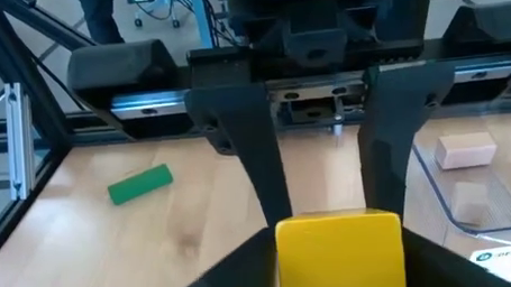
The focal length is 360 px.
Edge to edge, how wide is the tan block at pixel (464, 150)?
4 cm
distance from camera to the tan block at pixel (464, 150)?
42 cm
